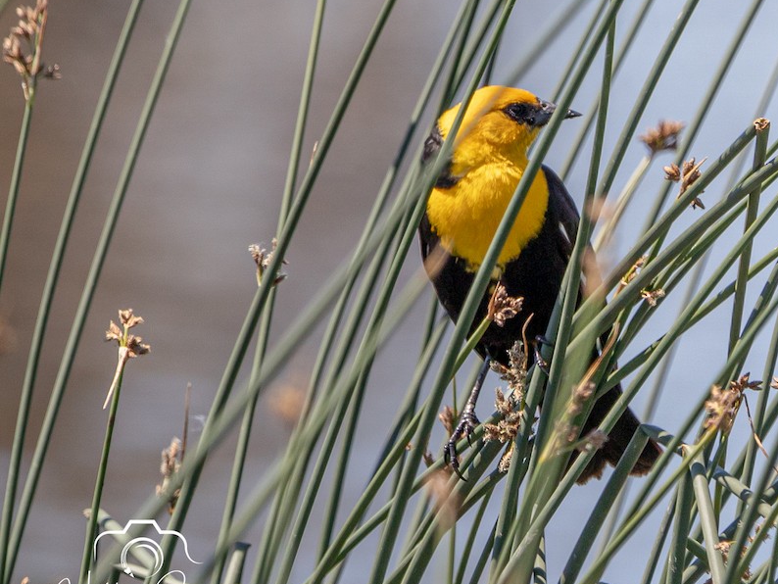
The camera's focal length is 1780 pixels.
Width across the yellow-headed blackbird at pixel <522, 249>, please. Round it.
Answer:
~3 inches
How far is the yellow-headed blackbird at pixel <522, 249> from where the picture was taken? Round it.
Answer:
~35 inches
